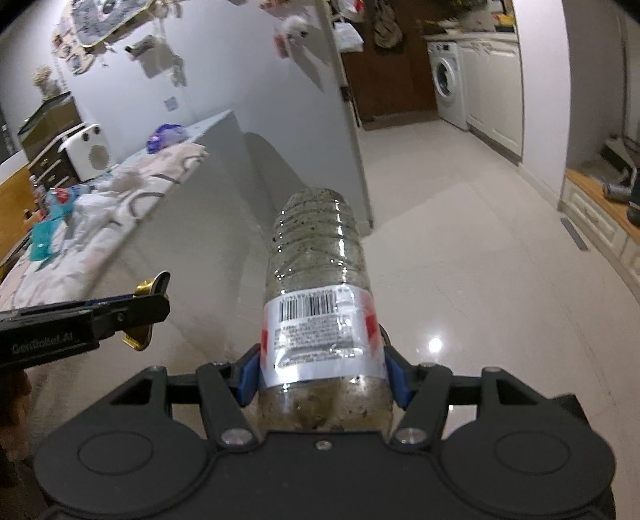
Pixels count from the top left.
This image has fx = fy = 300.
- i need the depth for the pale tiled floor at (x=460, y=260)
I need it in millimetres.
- about 1157 mm
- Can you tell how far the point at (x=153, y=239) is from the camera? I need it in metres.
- about 0.420 m
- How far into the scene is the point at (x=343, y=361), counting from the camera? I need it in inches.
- about 4.1 in
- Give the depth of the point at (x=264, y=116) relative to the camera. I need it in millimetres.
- about 1039 mm
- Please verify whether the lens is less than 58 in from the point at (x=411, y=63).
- no
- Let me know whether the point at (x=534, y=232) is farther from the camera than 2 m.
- no
